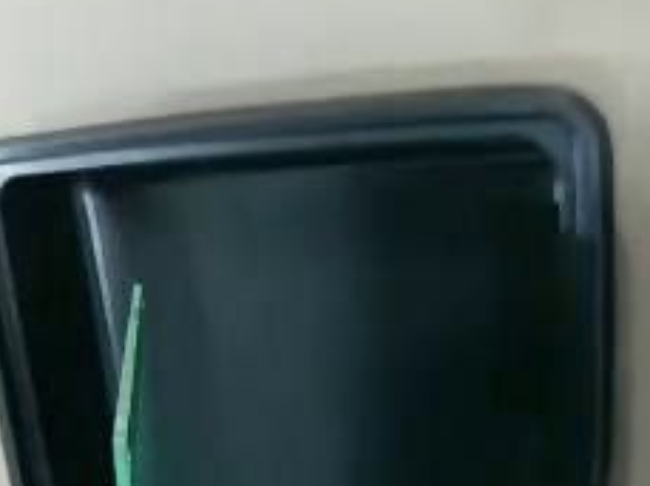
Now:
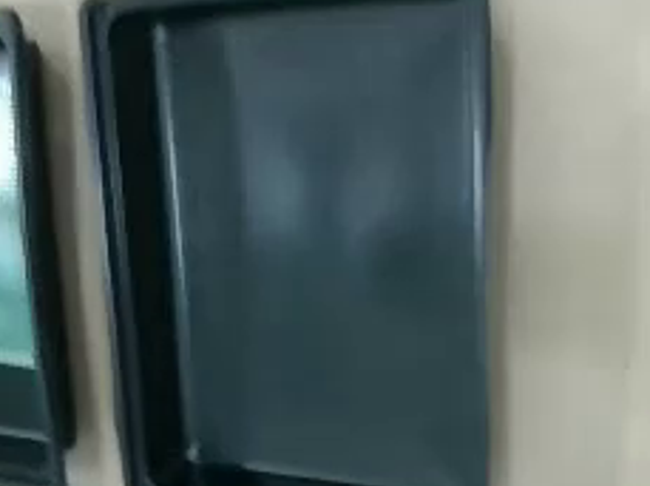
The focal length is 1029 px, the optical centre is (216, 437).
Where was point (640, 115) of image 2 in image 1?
out of view
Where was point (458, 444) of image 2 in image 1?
out of view
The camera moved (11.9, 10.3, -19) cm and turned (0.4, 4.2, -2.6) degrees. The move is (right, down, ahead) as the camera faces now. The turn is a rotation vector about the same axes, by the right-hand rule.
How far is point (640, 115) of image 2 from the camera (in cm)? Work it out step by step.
Same point in image 1: out of view, so can't triangulate
Depth by eye ≈ 27.8 cm
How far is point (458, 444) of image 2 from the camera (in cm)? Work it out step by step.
Same point in image 1: out of view, so can't triangulate
Depth by eye ≈ 33.9 cm
